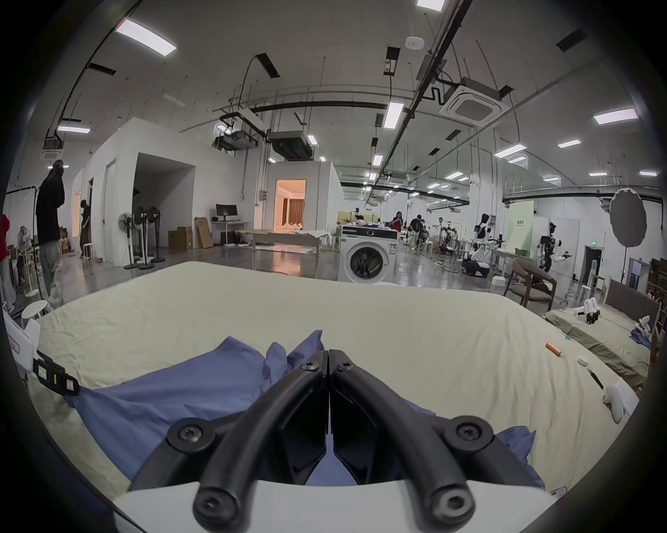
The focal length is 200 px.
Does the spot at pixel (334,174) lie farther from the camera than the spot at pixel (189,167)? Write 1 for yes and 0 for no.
1

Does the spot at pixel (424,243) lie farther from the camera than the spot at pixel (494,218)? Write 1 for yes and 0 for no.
1

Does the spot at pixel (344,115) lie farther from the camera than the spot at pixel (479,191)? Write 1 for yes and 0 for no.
1

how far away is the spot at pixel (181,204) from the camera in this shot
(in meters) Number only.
4.3

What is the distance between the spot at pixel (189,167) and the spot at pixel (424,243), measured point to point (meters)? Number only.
8.5

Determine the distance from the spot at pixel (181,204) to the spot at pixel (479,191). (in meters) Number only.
9.5

